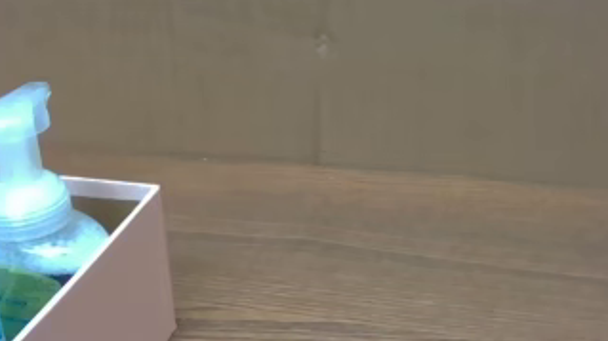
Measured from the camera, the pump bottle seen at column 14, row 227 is 11.6in away.
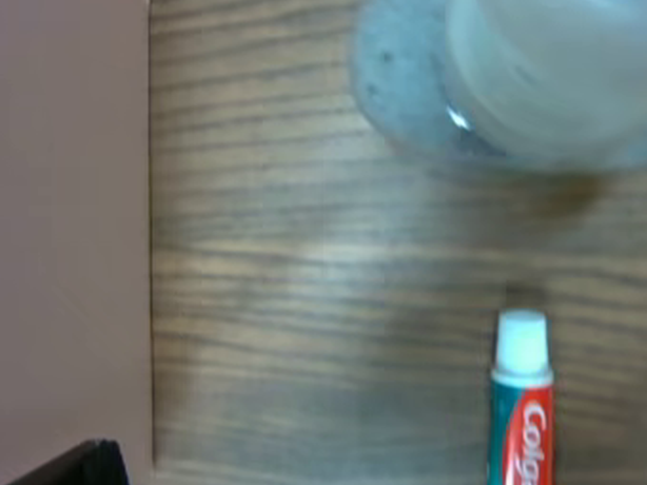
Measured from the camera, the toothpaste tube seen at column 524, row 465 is 8.0in away.
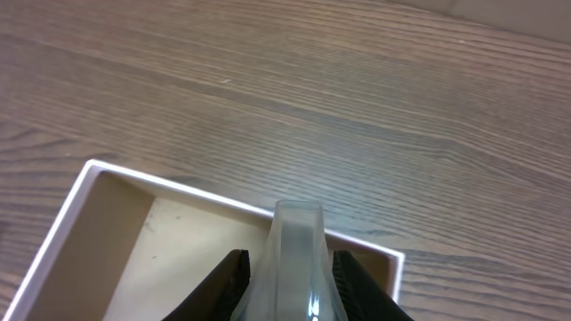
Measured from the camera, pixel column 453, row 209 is 10.9in away.
